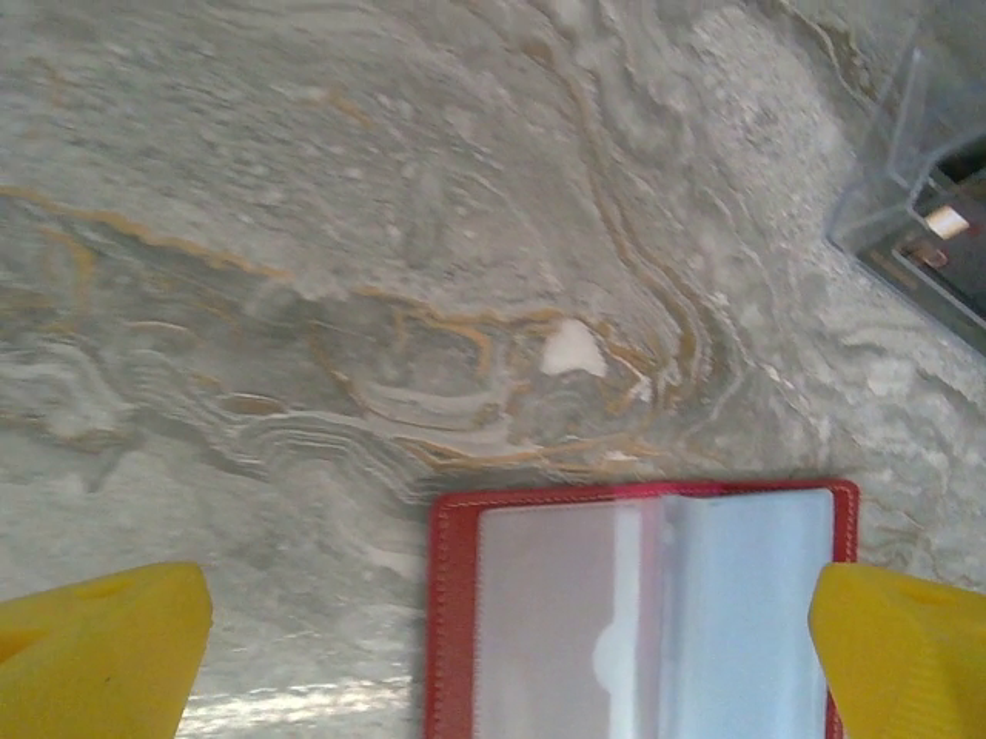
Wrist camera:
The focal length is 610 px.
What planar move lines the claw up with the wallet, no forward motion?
right by 31mm and down by 77mm

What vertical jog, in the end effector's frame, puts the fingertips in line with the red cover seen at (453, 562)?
down by 49mm

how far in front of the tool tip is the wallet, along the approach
approx. 68mm

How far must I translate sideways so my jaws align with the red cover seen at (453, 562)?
left by 15mm

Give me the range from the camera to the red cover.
approx. 168mm

